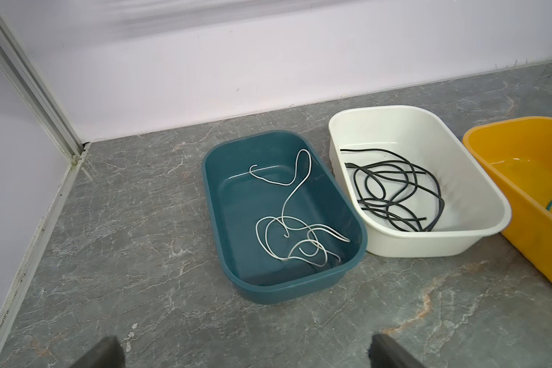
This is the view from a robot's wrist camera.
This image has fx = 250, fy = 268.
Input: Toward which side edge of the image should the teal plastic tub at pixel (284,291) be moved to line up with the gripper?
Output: left
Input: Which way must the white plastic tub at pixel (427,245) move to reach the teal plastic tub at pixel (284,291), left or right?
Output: left
